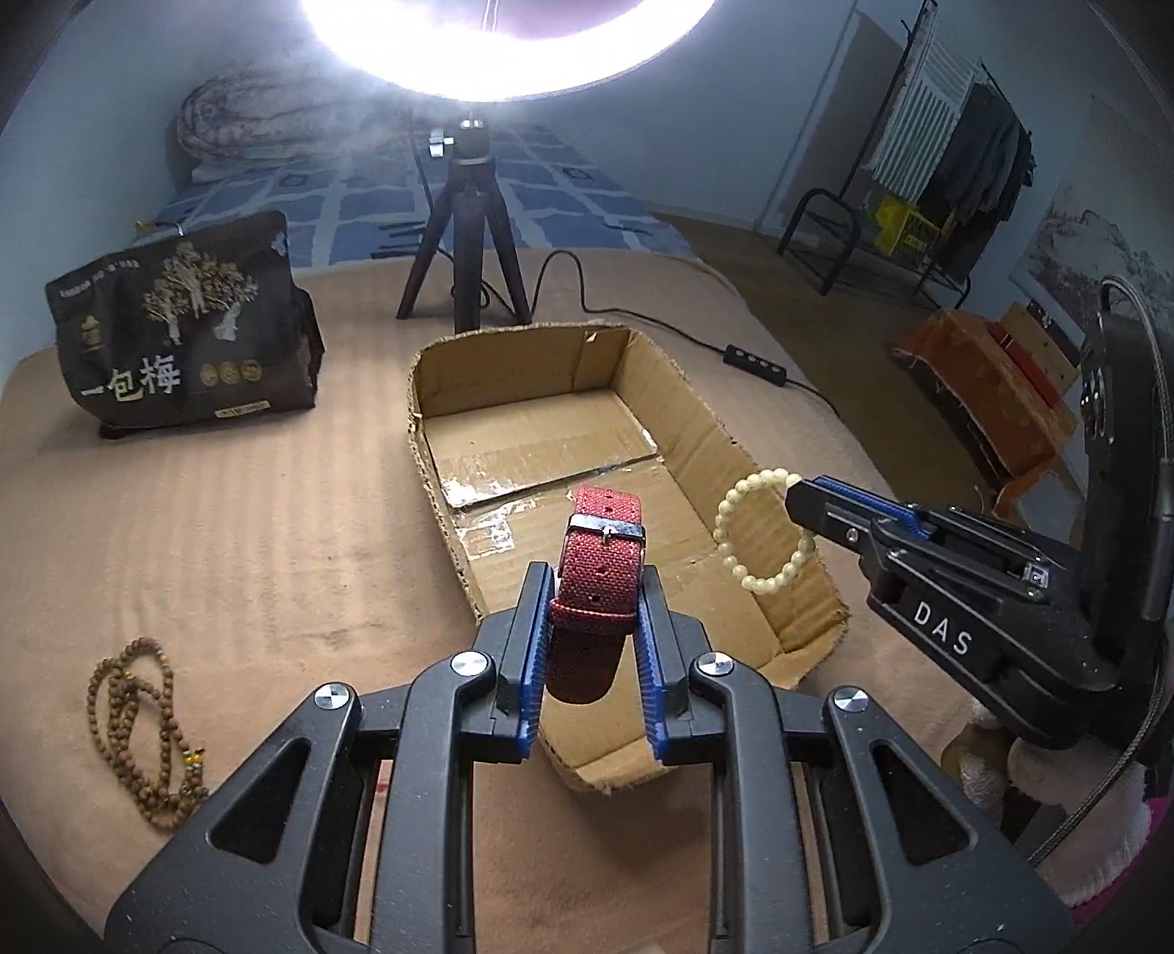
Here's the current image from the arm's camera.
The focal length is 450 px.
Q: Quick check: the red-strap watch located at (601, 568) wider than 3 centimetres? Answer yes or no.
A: no
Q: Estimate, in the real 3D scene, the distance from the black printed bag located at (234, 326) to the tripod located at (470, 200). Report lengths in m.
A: Straight line: 0.18 metres.
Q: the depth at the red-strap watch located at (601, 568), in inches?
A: Depth: 4 inches.
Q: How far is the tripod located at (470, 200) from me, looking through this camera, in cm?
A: Somewhere near 25 centimetres.
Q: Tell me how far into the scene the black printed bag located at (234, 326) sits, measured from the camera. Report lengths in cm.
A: It's 22 centimetres away.
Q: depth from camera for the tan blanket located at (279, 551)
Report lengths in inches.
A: Maybe 9 inches.
